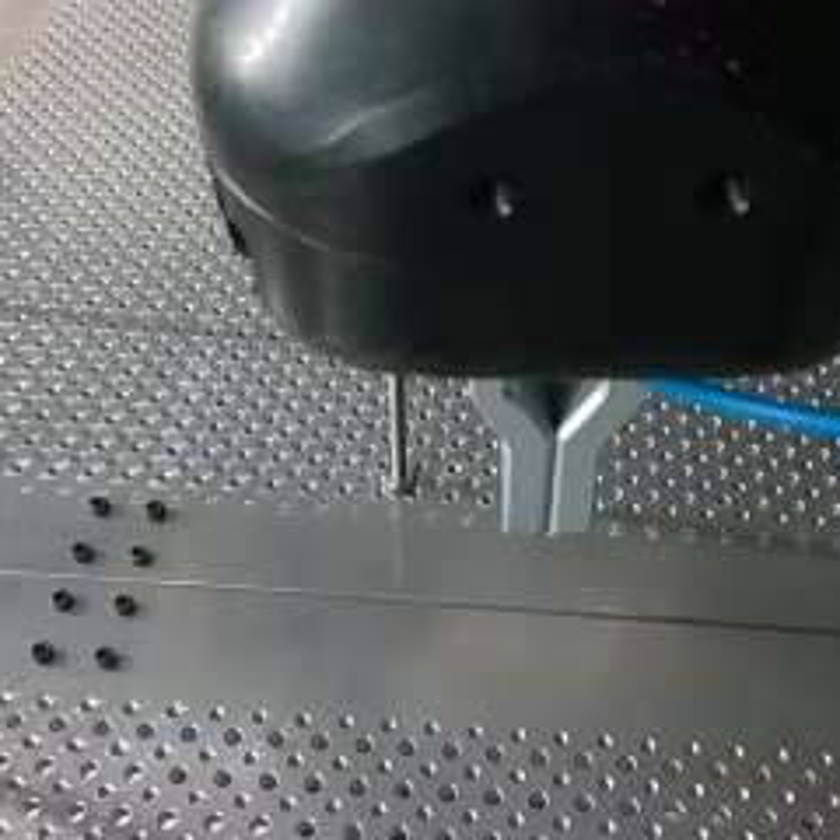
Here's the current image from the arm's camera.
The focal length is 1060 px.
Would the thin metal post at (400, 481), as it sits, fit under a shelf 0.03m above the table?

no

